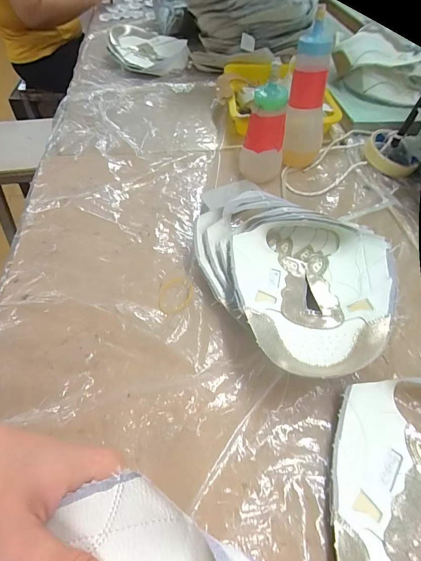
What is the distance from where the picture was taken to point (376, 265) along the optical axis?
0.357 meters

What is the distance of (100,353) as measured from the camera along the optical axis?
335 mm

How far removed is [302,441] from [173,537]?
180mm

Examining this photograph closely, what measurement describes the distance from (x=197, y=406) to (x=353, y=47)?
2.131 feet

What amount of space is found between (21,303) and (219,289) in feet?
0.733

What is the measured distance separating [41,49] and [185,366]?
3.562ft

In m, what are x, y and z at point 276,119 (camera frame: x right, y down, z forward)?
(0.088, -0.216, 0.438)

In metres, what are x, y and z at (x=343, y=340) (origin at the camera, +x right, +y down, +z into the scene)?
(0.122, 0.056, 0.302)

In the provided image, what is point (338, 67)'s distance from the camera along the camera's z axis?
62.4 centimetres

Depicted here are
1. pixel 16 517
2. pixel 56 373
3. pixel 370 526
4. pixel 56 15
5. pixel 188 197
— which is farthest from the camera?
pixel 56 15

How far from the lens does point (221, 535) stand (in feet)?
0.813

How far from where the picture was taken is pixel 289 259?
387 mm

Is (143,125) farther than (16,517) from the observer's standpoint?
Yes

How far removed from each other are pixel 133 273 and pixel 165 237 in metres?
0.070

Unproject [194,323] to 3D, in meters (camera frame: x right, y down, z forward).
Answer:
(-0.017, 0.047, 0.353)

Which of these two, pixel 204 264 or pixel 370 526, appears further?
pixel 204 264

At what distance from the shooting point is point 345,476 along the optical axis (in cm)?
26.7

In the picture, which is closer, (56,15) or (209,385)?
(209,385)

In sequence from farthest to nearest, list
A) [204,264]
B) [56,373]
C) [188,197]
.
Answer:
[188,197], [204,264], [56,373]

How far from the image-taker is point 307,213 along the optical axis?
40.3cm

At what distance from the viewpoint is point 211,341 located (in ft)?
1.136

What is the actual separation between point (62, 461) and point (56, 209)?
1.247ft

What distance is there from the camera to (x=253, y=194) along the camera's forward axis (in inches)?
16.32
